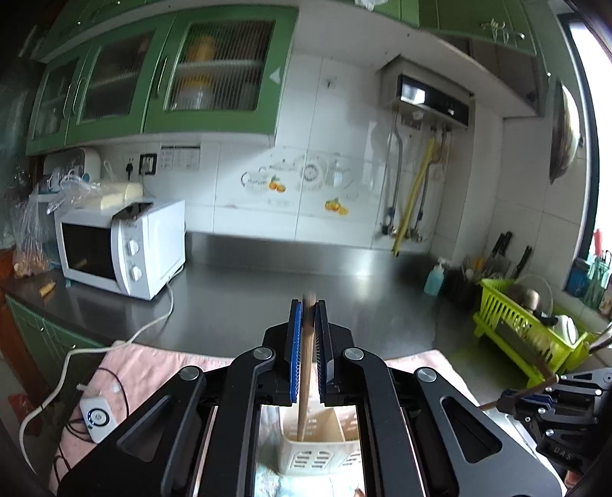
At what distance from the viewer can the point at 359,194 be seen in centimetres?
92.3

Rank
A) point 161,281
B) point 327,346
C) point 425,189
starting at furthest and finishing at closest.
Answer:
point 425,189, point 161,281, point 327,346

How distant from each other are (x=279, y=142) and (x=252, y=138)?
0.724ft

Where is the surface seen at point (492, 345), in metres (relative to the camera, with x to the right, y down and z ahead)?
(0.612, 0.321, 0.548)

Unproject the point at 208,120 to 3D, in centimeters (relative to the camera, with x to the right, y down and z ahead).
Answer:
(-23.9, -31.2, 48.1)

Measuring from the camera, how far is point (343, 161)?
0.872 m

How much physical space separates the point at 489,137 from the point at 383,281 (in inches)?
32.91

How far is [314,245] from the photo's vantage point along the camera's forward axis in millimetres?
949

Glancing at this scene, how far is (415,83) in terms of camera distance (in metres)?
0.613

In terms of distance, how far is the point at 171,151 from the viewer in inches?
29.91

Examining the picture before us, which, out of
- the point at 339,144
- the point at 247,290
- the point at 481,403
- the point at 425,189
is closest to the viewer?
the point at 481,403

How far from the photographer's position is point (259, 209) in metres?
0.891

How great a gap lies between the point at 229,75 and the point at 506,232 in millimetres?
1214

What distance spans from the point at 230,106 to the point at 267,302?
1.959 feet

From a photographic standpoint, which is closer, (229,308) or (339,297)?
(229,308)

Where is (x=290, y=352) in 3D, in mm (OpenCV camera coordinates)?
(-6, 36, 77)

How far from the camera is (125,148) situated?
71.0 centimetres

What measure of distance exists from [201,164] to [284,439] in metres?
0.887

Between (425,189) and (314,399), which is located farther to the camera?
(425,189)

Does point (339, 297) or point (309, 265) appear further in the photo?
point (309, 265)

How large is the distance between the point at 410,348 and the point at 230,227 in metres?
0.760

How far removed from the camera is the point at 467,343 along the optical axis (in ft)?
1.867

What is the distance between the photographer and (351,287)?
890mm
